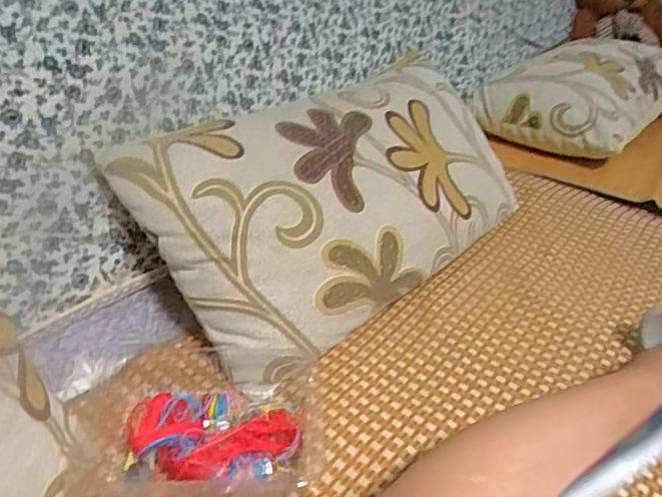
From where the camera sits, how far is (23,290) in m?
0.626

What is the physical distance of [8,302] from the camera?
2.010 feet

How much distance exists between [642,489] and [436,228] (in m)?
0.398

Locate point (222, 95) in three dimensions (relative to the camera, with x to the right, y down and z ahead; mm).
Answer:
(-156, -220, 811)

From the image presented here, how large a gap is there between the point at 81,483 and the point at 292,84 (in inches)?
25.48

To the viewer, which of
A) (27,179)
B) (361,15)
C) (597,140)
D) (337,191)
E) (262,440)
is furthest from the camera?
(597,140)

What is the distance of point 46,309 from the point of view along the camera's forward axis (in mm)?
649

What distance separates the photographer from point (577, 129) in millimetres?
1178

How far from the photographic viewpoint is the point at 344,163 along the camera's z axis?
0.753 meters

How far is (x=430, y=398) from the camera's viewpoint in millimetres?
647

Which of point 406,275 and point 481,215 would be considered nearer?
point 406,275

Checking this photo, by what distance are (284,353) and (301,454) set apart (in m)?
0.114

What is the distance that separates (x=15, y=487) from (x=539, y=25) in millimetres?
1666

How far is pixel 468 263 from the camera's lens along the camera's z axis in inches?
34.57

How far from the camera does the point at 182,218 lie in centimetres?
64.1

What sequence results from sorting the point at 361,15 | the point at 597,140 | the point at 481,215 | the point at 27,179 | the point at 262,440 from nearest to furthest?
the point at 262,440 → the point at 27,179 → the point at 481,215 → the point at 361,15 → the point at 597,140

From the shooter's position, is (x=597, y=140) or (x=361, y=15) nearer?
(x=361, y=15)

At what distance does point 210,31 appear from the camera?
2.643 ft

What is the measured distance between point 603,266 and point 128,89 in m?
0.753

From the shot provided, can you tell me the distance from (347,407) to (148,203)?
32.4 cm

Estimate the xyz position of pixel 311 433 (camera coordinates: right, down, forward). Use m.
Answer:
(-0.020, 0.196, 0.596)

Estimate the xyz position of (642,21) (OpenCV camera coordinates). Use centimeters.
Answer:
(98.6, -71.8, 177.9)

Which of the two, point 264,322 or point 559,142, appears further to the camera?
point 559,142
